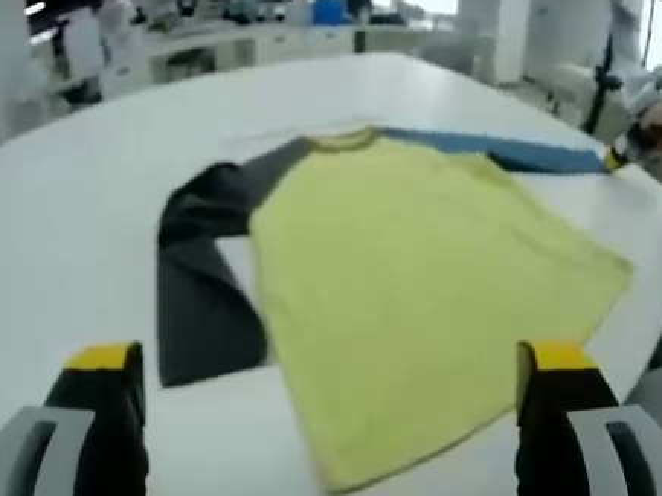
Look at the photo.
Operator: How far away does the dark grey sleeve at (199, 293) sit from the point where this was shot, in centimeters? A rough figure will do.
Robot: About 26 centimeters.
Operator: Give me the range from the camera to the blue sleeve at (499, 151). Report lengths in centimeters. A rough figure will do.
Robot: About 45 centimeters.
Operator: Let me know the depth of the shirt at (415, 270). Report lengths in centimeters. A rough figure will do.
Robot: About 28 centimeters.
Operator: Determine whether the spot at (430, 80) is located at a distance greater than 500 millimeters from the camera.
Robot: Yes.
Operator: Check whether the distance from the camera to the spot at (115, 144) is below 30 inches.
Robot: Yes.
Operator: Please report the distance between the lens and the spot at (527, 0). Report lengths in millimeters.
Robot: About 2862 millimeters.
